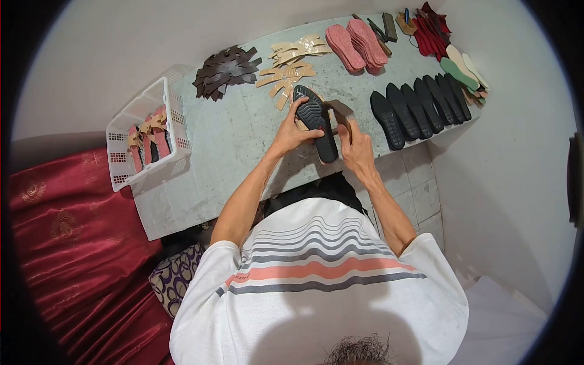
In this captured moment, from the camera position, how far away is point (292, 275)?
0.682 feet

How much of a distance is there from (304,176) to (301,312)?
0.537 metres

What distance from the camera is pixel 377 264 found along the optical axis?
216mm

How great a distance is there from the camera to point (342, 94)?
2.154 feet

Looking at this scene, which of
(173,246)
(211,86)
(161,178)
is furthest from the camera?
(173,246)

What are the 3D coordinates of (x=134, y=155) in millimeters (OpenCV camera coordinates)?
(-798, -121, 660)

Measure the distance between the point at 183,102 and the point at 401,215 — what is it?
2.999 ft

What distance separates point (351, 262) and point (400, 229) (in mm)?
228

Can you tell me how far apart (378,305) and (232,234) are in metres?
0.307

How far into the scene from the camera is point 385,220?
39.9 cm

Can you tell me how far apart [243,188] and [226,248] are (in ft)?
0.462

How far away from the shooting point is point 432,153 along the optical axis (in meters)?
1.306

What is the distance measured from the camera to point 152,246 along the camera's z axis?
2.517 feet

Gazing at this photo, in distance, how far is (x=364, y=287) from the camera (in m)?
0.175

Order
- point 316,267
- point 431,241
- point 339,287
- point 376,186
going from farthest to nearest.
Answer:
point 376,186, point 431,241, point 316,267, point 339,287

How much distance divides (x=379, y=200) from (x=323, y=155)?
203 millimetres

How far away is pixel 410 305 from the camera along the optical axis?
15.0 centimetres

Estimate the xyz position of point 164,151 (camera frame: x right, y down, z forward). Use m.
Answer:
(-0.577, -0.127, 0.666)

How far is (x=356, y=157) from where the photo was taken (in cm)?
40.1

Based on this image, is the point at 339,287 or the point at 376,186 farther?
the point at 376,186

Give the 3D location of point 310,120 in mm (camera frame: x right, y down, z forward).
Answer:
(37, -159, 481)

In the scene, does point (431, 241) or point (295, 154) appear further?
point (295, 154)

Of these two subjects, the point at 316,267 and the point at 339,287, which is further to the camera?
the point at 316,267
